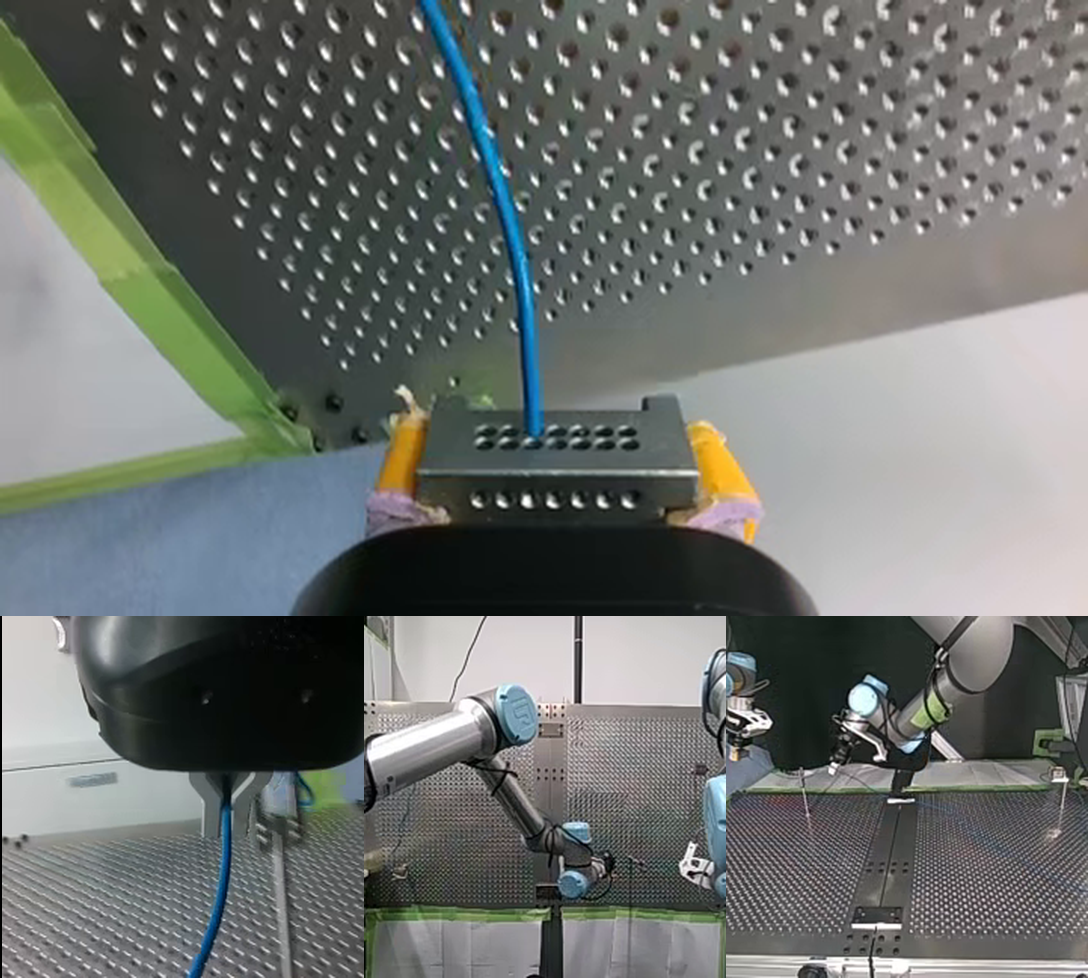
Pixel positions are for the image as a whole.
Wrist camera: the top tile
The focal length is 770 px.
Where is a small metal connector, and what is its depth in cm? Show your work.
Location: (553, 483)
Endpoints: (421, 461), (693, 461)
Size in the image = 693 - 421 = 272 px
True size ~ 4.4 cm
Distance = focal length * true size / size in the image = 770 * 4.4 / 272 = 12.5 cm
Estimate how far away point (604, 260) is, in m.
0.374
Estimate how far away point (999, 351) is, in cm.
41.2
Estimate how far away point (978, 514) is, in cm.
51.4
